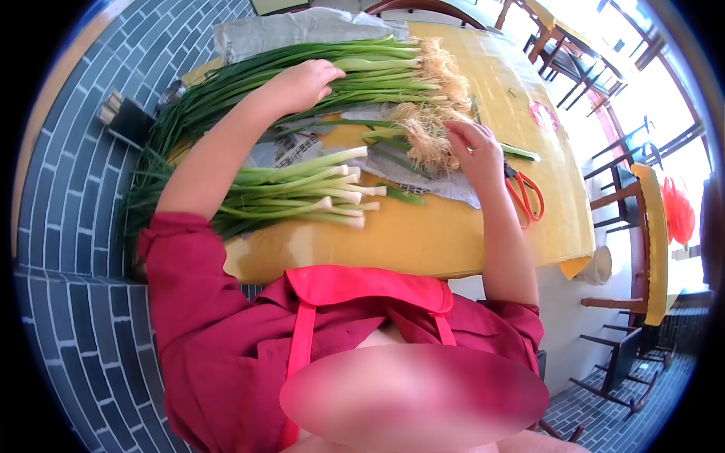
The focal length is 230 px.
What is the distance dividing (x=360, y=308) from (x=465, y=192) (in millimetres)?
256

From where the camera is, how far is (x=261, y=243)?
14.78 inches

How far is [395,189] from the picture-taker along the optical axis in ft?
1.206

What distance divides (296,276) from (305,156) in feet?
0.727

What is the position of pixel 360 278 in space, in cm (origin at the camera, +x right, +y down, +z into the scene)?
(-0.5, 5.6, 26.6)

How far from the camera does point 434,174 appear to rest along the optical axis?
371 millimetres

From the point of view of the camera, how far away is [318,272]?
281 mm

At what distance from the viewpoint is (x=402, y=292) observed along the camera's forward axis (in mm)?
261

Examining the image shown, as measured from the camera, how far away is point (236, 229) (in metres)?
0.364

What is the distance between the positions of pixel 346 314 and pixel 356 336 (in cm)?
3.0

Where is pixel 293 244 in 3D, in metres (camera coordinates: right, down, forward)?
(-0.120, 0.022, 0.375)

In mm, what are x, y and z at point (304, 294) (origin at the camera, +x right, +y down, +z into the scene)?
(-66, 70, 242)

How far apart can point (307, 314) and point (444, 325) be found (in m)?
0.152

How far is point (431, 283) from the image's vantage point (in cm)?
31.8

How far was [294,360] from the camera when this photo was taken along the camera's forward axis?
0.552ft

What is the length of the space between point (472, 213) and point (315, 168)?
0.872 feet

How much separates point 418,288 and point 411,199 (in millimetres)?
146

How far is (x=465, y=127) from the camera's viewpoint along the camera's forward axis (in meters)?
0.275
